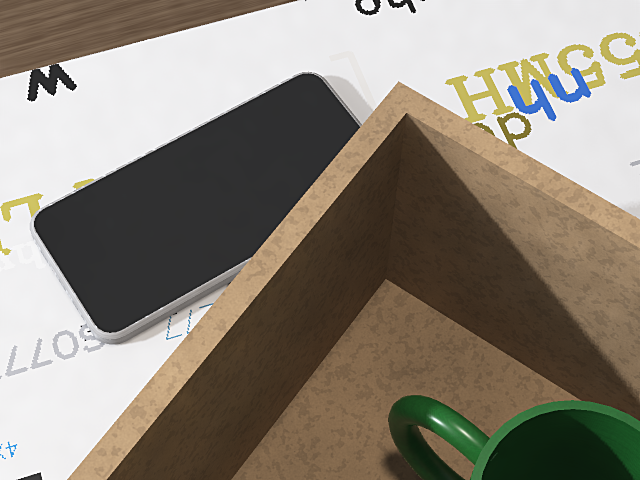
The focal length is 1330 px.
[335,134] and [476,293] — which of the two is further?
[335,134]

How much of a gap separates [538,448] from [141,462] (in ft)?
0.456

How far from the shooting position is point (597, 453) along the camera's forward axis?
0.443 meters

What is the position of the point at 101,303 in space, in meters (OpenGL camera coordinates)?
(-0.085, -0.025, -0.518)

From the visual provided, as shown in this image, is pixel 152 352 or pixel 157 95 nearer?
pixel 152 352

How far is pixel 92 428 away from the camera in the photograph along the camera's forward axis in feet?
1.647

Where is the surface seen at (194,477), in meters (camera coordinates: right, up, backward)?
(-0.042, -0.080, -0.445)

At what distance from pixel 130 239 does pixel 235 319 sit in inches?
5.94

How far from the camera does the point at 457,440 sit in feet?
1.388

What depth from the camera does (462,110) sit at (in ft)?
1.886

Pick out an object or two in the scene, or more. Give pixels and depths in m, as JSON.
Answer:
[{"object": "phone", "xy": [190, 207], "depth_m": 0.540}]

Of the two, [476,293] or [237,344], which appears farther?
[476,293]

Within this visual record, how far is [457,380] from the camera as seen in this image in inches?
20.10

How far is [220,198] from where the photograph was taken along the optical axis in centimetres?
54.2

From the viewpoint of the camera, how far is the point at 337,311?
49.2 cm

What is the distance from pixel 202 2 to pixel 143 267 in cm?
130.1

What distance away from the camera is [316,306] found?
462mm

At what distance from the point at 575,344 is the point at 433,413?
0.249 ft
